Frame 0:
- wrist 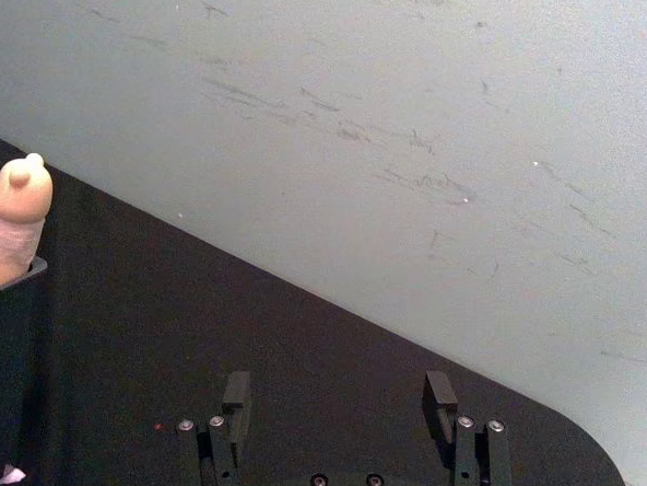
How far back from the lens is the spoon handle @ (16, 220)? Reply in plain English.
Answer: The camera is separated from the spoon handle @ (16, 220) by 13.8 centimetres.
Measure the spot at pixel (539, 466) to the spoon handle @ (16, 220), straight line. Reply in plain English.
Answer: The segment joining the spot at pixel (539, 466) and the spoon handle @ (16, 220) has a length of 39.4 centimetres.
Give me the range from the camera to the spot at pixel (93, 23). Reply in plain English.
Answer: The picture puts the spot at pixel (93, 23) at a depth of 42.0 centimetres.
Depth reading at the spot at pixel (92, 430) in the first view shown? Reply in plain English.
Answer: By my estimate, the spot at pixel (92, 430) in the first view shown is 24.2 centimetres from the camera.
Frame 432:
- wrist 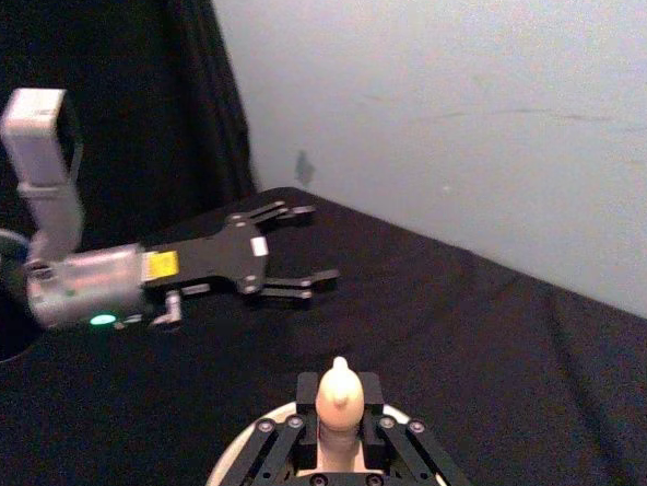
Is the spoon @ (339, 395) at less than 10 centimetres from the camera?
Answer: Nope.
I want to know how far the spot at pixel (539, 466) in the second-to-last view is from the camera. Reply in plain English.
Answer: From the lens, the spot at pixel (539, 466) in the second-to-last view is about 34.7 centimetres away.
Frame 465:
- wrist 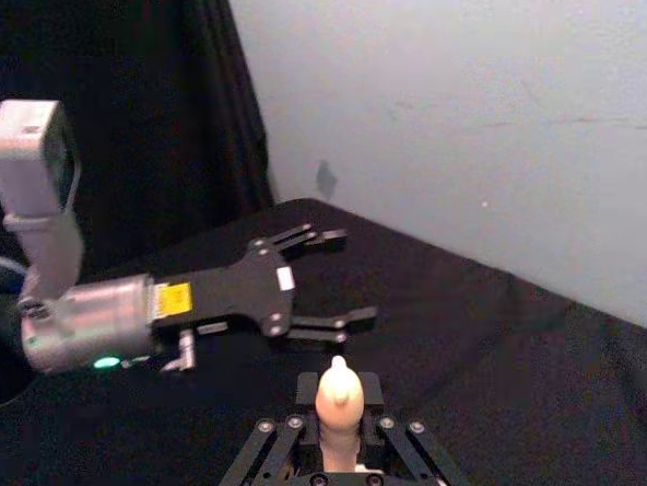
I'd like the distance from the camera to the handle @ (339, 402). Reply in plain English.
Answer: The distance from the camera to the handle @ (339, 402) comes out to 13.1 centimetres.
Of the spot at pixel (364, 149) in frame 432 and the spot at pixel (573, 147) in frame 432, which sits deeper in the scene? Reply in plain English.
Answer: Checking the spot at pixel (364, 149) in frame 432 against the spot at pixel (573, 147) in frame 432, the farther from the camera turns out to be the spot at pixel (364, 149) in frame 432.
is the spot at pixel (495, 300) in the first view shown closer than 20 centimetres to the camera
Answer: Nope.
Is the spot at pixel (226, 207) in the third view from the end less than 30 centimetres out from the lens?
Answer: Nope.
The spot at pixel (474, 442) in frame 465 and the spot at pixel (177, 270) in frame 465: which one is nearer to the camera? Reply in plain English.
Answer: In the depth comparison of the spot at pixel (474, 442) in frame 465 and the spot at pixel (177, 270) in frame 465, the closer one is the spot at pixel (474, 442) in frame 465.
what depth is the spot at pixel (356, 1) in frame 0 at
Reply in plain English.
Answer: From the lens, the spot at pixel (356, 1) in frame 0 is about 35.2 centimetres away.
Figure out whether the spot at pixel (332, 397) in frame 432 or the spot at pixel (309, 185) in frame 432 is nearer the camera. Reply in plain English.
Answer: Checking the spot at pixel (309, 185) in frame 432 against the spot at pixel (332, 397) in frame 432, the one with less depth is the spot at pixel (332, 397) in frame 432.
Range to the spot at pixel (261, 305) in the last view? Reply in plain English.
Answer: Along the camera's viewing axis, the spot at pixel (261, 305) in the last view is 28.6 centimetres out.
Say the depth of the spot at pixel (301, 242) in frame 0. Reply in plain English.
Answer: From where the picture was taken, the spot at pixel (301, 242) in frame 0 is about 44.1 centimetres away.
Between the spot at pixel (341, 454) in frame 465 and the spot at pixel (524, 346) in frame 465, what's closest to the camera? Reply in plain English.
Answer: Between the spot at pixel (341, 454) in frame 465 and the spot at pixel (524, 346) in frame 465, the one that comes first in depth is the spot at pixel (341, 454) in frame 465.
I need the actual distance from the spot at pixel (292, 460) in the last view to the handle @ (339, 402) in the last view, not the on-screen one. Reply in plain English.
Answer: The distance from the spot at pixel (292, 460) in the last view to the handle @ (339, 402) in the last view is 2.2 centimetres.
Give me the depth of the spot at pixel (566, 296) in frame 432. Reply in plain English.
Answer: From the lens, the spot at pixel (566, 296) in frame 432 is about 43.4 centimetres away.
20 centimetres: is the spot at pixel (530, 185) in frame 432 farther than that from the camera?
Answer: Yep.
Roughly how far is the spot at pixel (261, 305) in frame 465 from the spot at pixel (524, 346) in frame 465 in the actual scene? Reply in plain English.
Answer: The 3D distance between the spot at pixel (261, 305) in frame 465 and the spot at pixel (524, 346) in frame 465 comes to 24.7 centimetres.
